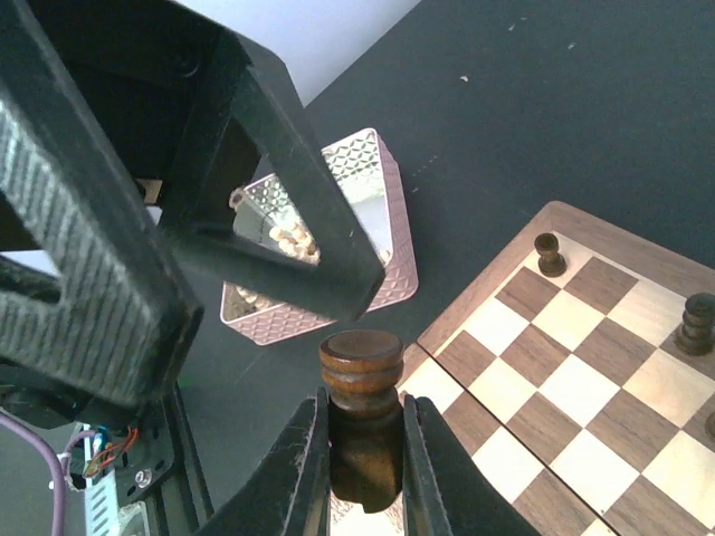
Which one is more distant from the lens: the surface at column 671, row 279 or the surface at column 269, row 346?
surface at column 269, row 346
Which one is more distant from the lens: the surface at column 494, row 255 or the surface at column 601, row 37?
surface at column 601, row 37
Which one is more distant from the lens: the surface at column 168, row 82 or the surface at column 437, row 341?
surface at column 437, row 341
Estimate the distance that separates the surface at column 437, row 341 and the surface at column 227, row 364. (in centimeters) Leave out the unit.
22.4
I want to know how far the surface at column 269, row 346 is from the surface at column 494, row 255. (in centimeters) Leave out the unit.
21.7
